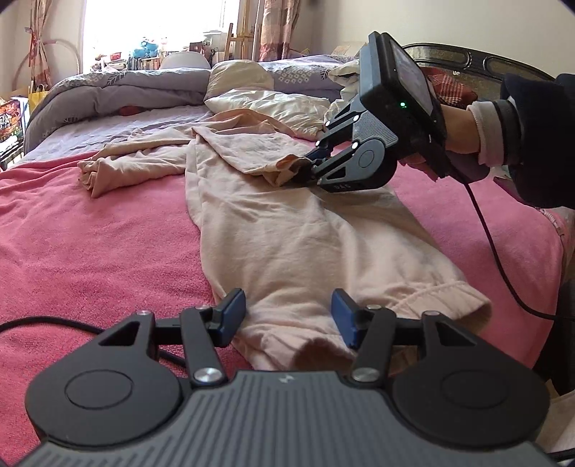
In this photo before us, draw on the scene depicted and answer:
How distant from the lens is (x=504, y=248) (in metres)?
0.24

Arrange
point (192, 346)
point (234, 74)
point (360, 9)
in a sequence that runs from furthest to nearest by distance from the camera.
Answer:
1. point (360, 9)
2. point (234, 74)
3. point (192, 346)

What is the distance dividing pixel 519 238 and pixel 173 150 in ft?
1.71

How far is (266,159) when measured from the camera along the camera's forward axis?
34.6 cm

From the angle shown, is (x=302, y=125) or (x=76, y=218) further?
(x=302, y=125)

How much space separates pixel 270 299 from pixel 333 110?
0.62m

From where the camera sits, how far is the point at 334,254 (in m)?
0.18

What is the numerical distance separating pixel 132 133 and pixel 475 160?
2.084 feet

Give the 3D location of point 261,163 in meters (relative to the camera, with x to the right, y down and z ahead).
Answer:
(-0.035, -0.089, 0.330)

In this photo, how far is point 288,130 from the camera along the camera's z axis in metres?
0.53

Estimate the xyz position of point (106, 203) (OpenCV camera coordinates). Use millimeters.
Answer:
(-202, -34, 246)

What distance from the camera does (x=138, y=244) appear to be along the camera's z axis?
19.4 cm

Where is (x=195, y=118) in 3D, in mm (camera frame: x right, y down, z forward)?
(-275, -339, 702)

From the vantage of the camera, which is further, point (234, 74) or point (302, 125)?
point (234, 74)

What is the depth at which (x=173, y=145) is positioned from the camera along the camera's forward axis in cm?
42.0

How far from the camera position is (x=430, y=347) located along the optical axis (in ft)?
0.22

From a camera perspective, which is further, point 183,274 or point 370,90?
point 183,274

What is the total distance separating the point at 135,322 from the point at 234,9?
2.79 meters

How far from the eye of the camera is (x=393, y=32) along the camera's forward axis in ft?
4.65

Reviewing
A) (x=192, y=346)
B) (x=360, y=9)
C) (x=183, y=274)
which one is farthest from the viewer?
(x=360, y=9)

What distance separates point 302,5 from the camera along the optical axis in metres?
1.86

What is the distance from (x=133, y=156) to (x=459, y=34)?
176.8cm
